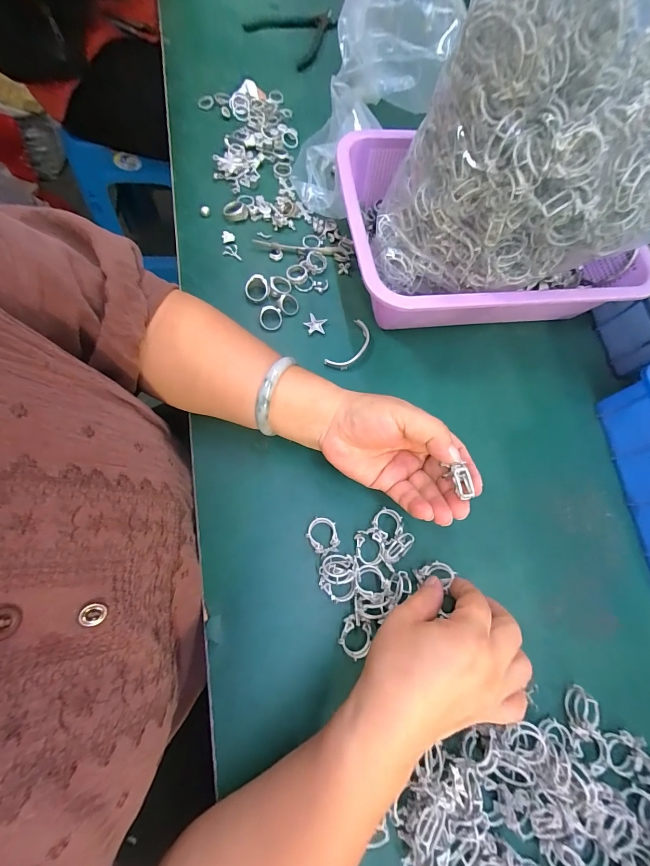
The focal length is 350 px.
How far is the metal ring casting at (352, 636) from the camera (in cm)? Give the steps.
Edges: (366, 619), (356, 662)
Actual size ≈ 3.4 cm
Size in the image = sqrt((366 - 356)^2 + (662 - 619)^2) = 44 px
Distance = focal length * actual size / size in the image = 350 * 3.4 / 44 = 27.0 cm
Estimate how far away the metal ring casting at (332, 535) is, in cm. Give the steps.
Edges: (322, 517), (322, 555)
Actual size ≈ 3.2 cm
Size in the image = 555 - 517 = 38 px
Distance = focal length * actual size / size in the image = 350 * 3.2 / 38 = 29.5 cm
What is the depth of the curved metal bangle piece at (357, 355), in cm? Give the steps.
Edges: (364, 322), (330, 368)
Actual size ≈ 5.9 cm
Size in the image = sqrt((364 - 330)^2 + (368 - 322)^2) = 57 px
Distance = focal length * actual size / size in the image = 350 * 5.9 / 57 = 36.2 cm
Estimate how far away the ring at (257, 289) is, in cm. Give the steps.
Edges: (257, 273), (257, 304)
Actual size ≈ 3.3 cm
Size in the image = 304 - 273 = 31 px
Distance = focal length * actual size / size in the image = 350 * 3.3 / 31 = 37.3 cm
